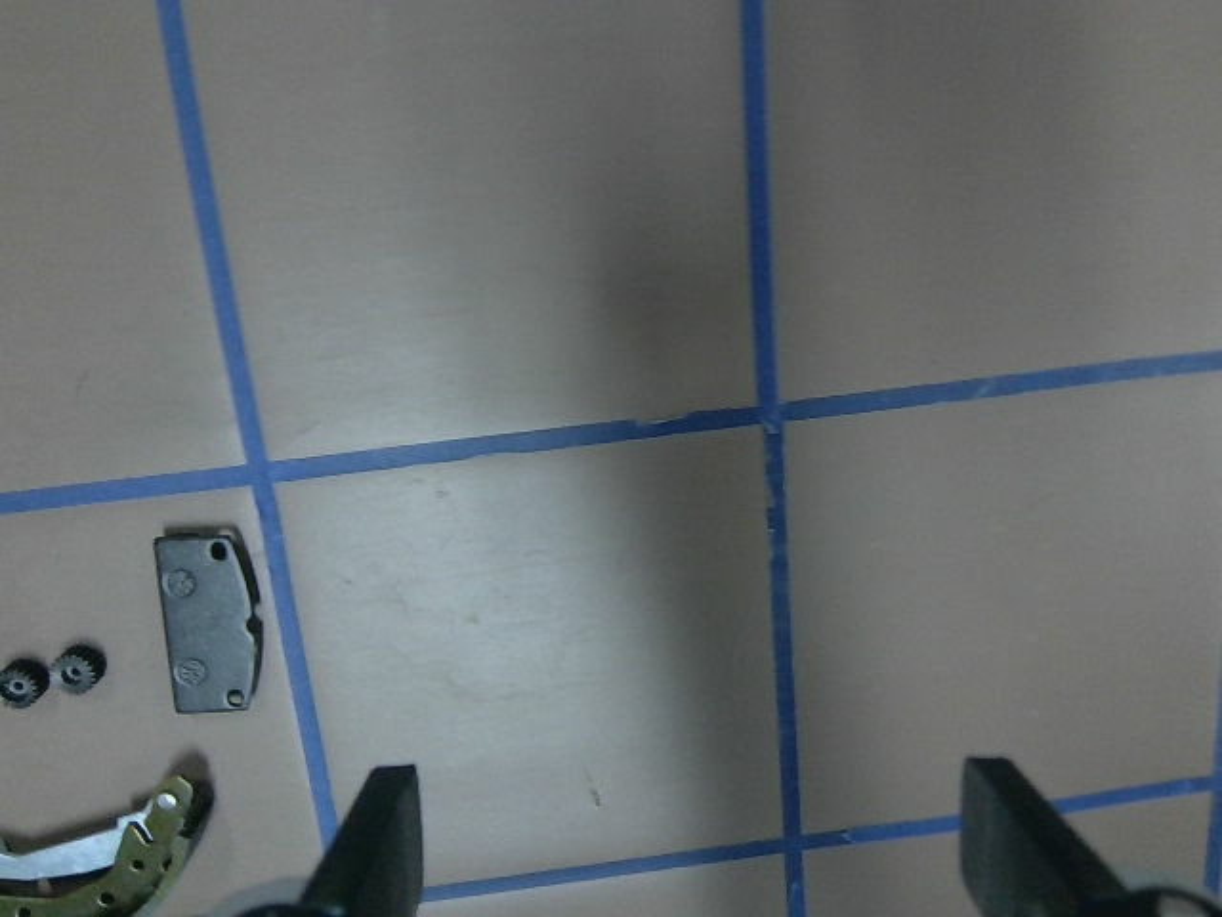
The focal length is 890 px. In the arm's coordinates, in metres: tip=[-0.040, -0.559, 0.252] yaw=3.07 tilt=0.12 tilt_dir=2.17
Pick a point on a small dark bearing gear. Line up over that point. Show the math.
Small dark bearing gear: at (23, 679)
Where the gripper would land: (604, 468)
Gap right in the picture ≈ -0.279 m
Gap up in the picture ≈ -0.090 m
Picture right, in the arm's axes = (cos(yaw), sin(yaw)) = (cos(3.07), sin(3.07)) = (-0.997, 0.072)
Picture up, in the arm's axes = (-sin(yaw), cos(yaw)) = (-0.072, -0.997)
Move = gap right × picture right + gap up × picture up = -0.279 × (-0.997, 0.072) + (-0.090) × (-0.072, -0.997) = (0.285, 0.070) m
Target = tip + move = (-0.040, -0.559) + (0.285, 0.070) = (0.245, -0.489) m
Length of the move = √(0.285² + 0.070²) = 0.293 m
Lined up to begin with (within 0.02 m)? 0.293 ≥ 0.02, so no
